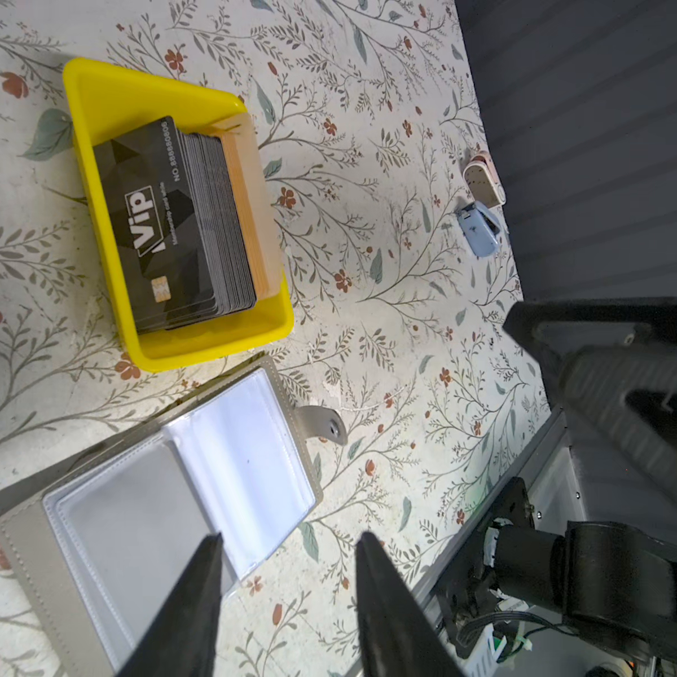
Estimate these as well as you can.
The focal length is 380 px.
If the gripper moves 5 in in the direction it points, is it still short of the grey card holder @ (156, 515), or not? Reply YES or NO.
NO
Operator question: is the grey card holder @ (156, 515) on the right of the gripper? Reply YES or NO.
NO
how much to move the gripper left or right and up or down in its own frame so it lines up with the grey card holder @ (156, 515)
2.5 in to the left, 2.7 in down
